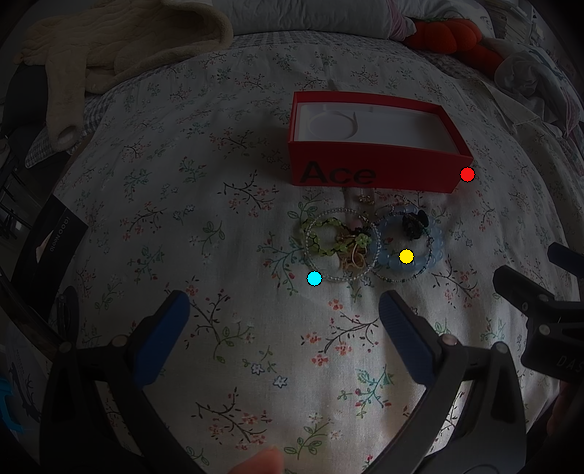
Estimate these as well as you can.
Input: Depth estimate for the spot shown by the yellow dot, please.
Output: 167 mm.
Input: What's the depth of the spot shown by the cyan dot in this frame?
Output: 172 mm.
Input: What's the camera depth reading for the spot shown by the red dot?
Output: 203 mm.
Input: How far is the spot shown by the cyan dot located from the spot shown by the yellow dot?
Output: 81 mm.
